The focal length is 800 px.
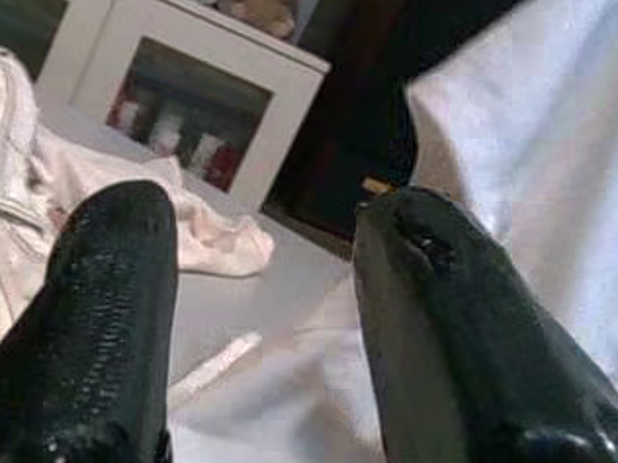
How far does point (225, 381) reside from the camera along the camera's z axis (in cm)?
32.2

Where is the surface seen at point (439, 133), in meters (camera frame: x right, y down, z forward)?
(0.041, -0.031, 0.258)

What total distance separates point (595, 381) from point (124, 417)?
0.04 meters

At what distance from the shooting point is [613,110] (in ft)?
0.85

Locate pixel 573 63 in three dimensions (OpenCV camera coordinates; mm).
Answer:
(85, -55, 266)

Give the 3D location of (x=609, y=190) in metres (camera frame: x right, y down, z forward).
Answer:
(0.090, -0.013, 0.253)

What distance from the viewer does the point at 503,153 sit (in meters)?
0.27

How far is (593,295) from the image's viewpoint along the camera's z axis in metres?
0.25

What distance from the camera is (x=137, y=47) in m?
1.30

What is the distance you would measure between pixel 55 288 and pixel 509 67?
0.22 metres

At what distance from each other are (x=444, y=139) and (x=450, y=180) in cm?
1.3

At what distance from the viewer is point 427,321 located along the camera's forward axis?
0.07 metres

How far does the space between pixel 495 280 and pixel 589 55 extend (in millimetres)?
211

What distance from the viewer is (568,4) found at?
0.871 ft

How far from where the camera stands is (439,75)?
264 millimetres

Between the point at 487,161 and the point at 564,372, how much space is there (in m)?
0.20

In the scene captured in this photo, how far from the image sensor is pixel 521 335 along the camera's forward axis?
0.07m

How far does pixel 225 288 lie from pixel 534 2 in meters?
0.46

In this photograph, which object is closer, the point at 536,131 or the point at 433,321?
the point at 433,321

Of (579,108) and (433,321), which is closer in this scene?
(433,321)
